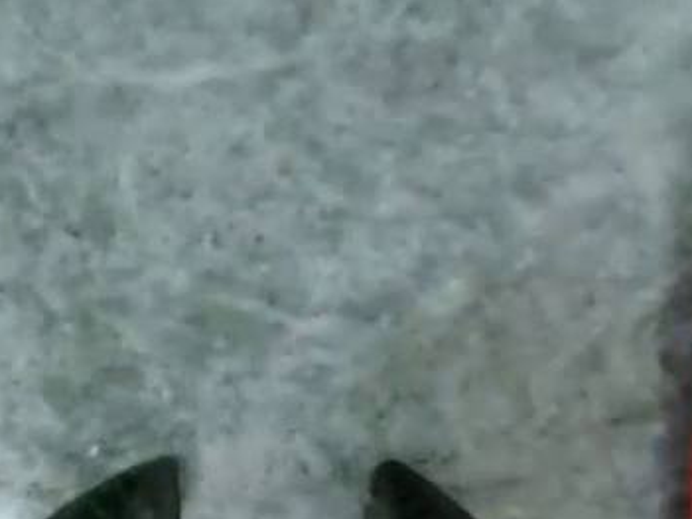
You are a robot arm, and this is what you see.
Measure the straight-line distance from the surface at (251, 370) to the surface at (152, 10).

6.2 centimeters.

Work out how far the surface at (426, 168) is from the camera's viewpoint.

15.2 centimeters.

The surface at (661, 468) closer than 40 centimeters to the lens? Return a boolean.

True

i need the depth for the surface at (525, 24)

14.9 centimeters.

